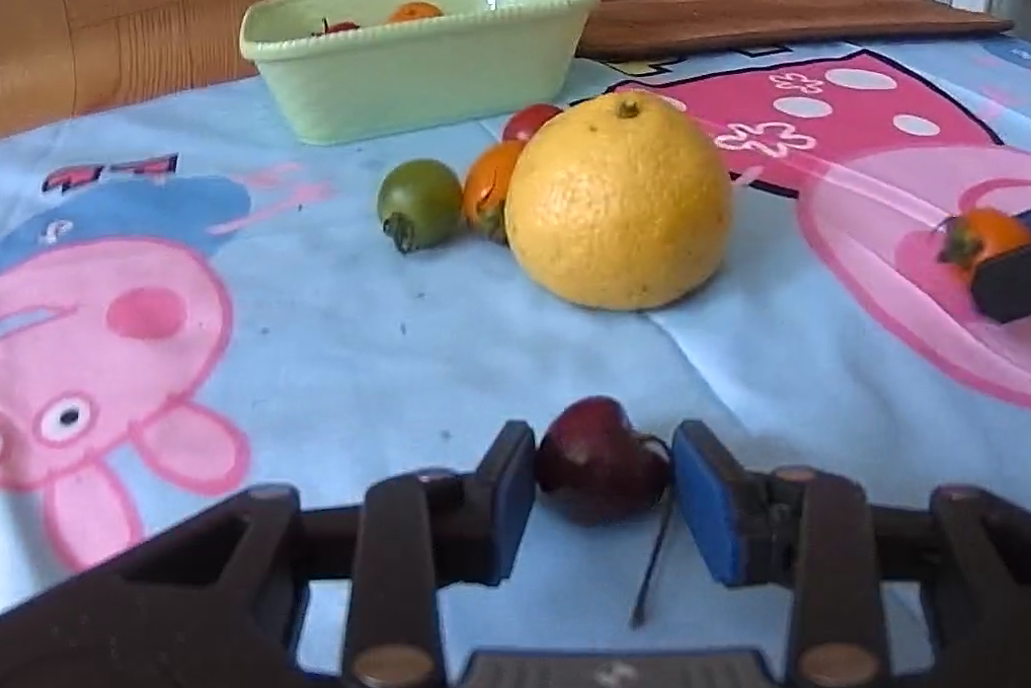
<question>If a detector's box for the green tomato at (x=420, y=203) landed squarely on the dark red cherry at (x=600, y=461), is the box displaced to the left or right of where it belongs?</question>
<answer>right</answer>
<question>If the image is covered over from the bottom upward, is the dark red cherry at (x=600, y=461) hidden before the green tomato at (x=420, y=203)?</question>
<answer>yes</answer>
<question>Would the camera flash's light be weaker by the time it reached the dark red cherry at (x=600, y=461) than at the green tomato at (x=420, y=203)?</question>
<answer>no</answer>
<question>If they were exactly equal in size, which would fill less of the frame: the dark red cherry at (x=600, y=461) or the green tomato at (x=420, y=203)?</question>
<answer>the green tomato</answer>
